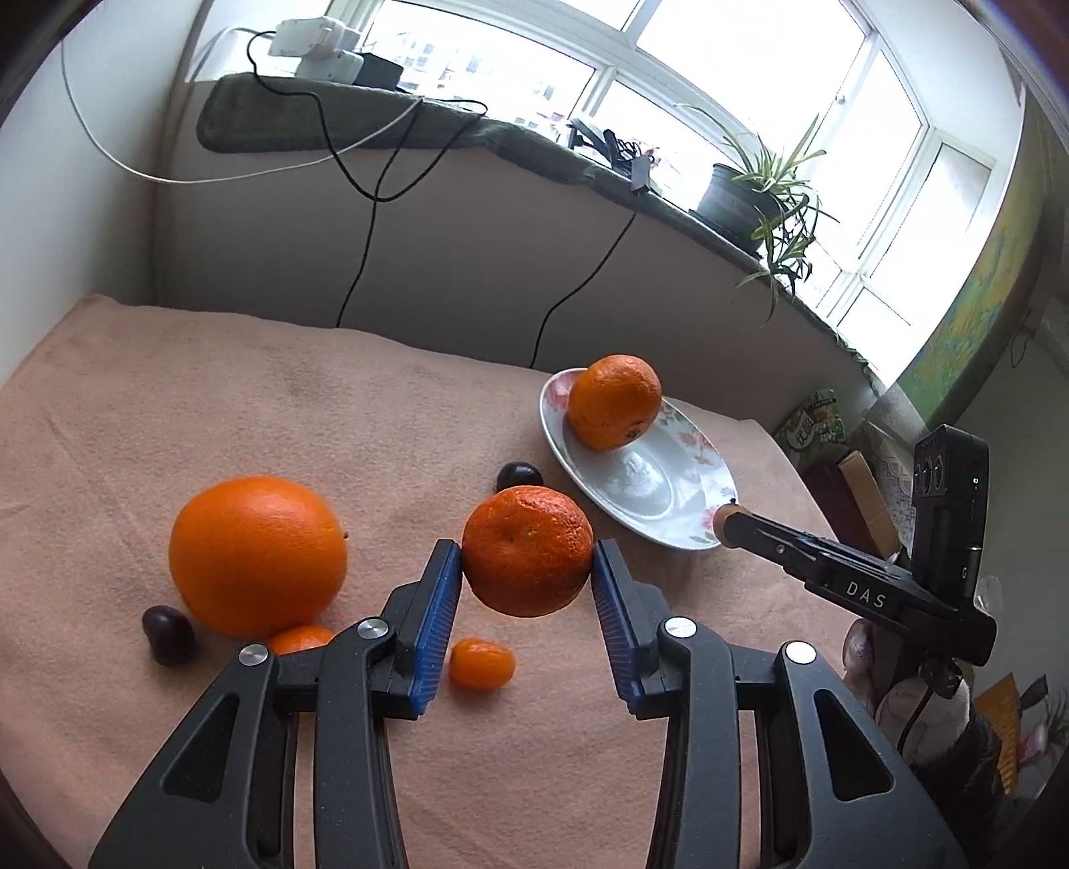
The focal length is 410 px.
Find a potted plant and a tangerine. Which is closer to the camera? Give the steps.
Potted plant: pixel (733, 209), depth ~ 50.2 cm
Tangerine: pixel (614, 400), depth ~ 27.1 cm
Compare the depths: 27.1 < 50.2
Closer: tangerine
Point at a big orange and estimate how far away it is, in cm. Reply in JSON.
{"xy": [258, 547], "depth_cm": 11.5}
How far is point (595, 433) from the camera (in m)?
0.28
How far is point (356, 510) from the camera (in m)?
0.20
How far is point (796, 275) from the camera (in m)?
0.39
